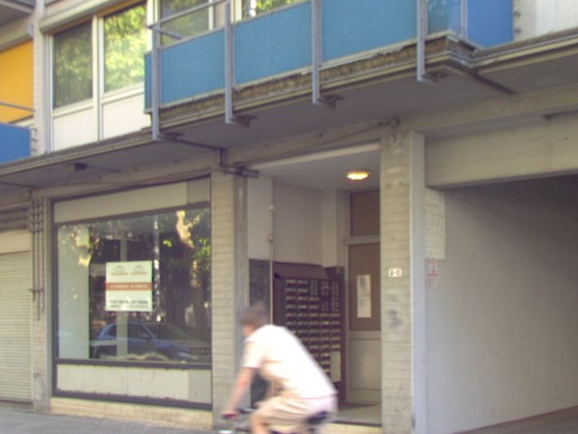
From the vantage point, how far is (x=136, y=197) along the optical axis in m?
12.1

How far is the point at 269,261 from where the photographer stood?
440 inches

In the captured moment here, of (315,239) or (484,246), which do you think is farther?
(315,239)

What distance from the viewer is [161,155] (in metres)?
11.2

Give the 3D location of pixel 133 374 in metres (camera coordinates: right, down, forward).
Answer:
(-2.25, 2.19, 11.83)

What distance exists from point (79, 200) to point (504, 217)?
6.22m

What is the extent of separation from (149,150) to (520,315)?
5.33 metres

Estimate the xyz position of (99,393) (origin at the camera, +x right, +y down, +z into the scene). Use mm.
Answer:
(-2846, 2565, 12298)

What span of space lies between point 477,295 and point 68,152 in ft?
18.7

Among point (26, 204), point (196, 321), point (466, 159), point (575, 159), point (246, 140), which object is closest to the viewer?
point (575, 159)

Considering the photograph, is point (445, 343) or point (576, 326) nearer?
point (445, 343)

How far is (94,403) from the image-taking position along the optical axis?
12.3 metres

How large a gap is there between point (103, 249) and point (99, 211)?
5419 millimetres

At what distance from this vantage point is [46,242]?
13.2 m

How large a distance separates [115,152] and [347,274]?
12.8ft

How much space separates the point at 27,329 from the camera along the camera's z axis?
1352cm

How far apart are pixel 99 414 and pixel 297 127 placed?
211 inches

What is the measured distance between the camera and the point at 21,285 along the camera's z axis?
44.8 ft

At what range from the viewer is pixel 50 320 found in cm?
1312

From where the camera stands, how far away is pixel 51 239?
1333 centimetres

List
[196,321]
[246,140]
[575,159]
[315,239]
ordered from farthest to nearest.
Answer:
[196,321]
[315,239]
[246,140]
[575,159]

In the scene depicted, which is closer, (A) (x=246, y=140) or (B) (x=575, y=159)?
(B) (x=575, y=159)

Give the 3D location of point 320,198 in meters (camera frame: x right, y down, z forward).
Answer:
(0.46, -0.25, 12.70)
